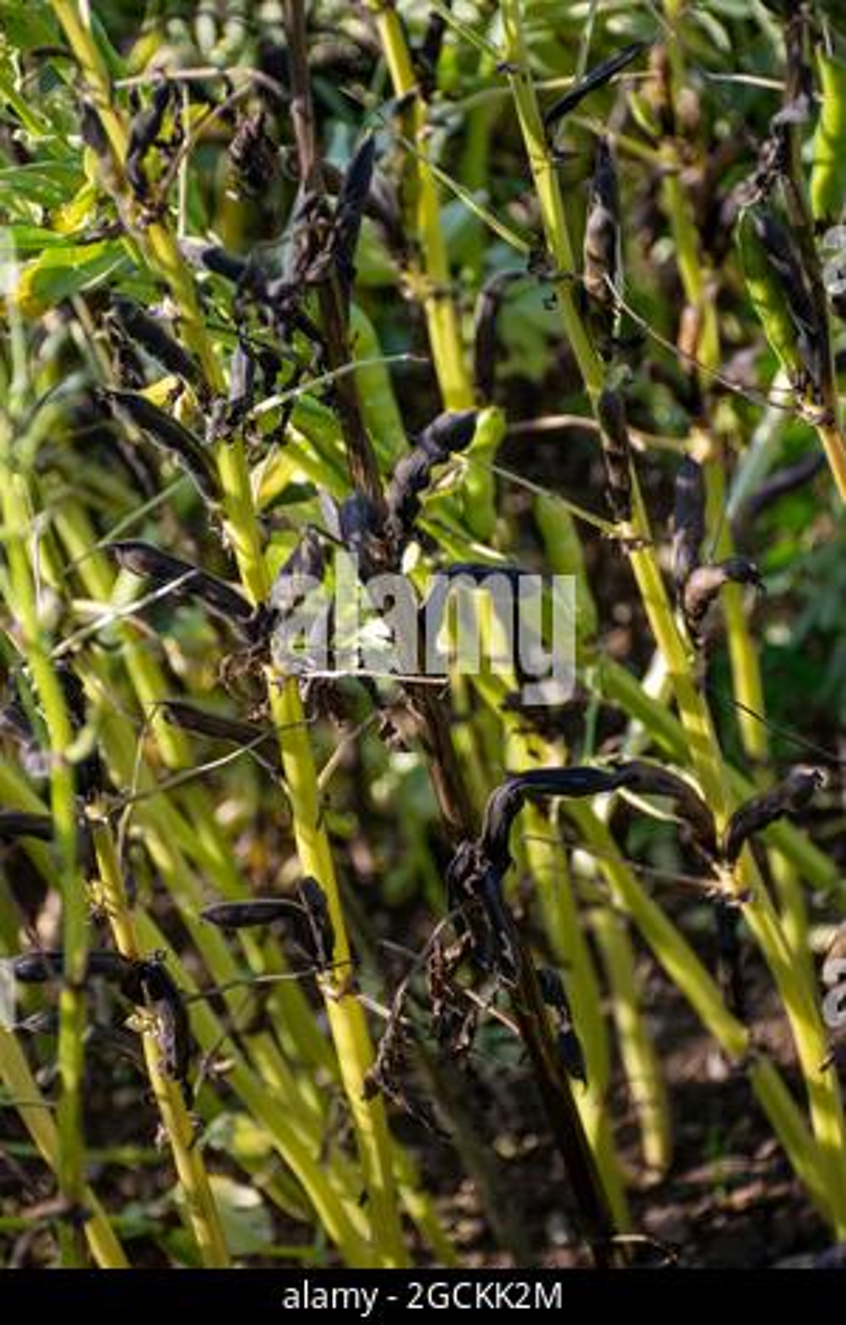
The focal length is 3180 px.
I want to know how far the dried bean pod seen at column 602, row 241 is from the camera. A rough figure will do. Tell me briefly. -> 1.4 m or so.
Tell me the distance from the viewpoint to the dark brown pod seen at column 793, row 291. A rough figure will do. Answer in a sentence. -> It's about 1.4 m away.
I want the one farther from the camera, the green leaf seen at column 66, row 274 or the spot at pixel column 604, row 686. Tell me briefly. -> the spot at pixel column 604, row 686
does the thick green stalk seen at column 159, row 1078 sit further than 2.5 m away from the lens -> No.
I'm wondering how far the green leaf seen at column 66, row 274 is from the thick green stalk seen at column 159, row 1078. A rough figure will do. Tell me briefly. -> Close to 0.4 m.
